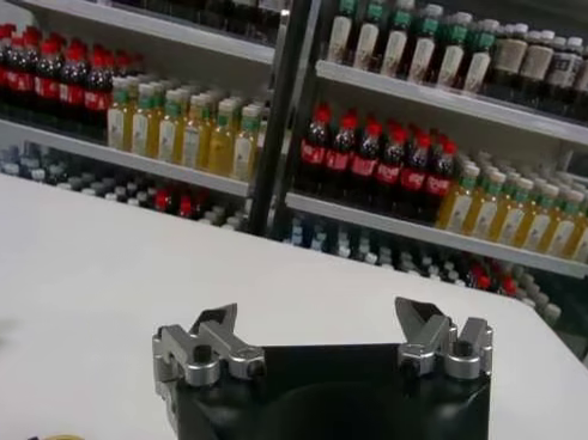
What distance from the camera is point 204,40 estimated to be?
1.034 meters

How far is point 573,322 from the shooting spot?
1.157m

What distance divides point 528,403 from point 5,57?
140.6cm

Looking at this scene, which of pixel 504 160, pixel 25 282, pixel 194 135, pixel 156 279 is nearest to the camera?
pixel 25 282

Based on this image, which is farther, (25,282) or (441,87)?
(441,87)

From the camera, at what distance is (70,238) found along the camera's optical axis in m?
0.502

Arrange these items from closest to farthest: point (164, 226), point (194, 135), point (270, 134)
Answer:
point (164, 226) → point (270, 134) → point (194, 135)

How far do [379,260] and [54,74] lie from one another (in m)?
1.063

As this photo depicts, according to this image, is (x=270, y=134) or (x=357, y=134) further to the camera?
(x=357, y=134)

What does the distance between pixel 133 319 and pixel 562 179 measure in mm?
1283

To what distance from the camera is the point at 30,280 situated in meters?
0.409

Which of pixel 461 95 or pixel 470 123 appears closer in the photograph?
pixel 461 95

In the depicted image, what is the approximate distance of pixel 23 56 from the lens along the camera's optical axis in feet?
3.640

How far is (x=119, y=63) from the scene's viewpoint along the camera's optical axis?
1177 mm

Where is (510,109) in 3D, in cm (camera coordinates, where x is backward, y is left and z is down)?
(-100.0, -55.9, -28.5)

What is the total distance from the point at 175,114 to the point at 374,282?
2.637 feet

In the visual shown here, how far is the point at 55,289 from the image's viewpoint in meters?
0.403

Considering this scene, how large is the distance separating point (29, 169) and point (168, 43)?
1.940ft

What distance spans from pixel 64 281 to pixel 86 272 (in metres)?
0.027

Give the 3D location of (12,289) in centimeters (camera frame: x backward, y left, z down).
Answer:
(-39.0, 27.1, 6.8)

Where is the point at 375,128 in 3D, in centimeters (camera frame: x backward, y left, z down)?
(-107.4, -22.2, -24.8)

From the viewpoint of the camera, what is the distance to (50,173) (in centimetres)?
123.8

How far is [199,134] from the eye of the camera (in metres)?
1.113
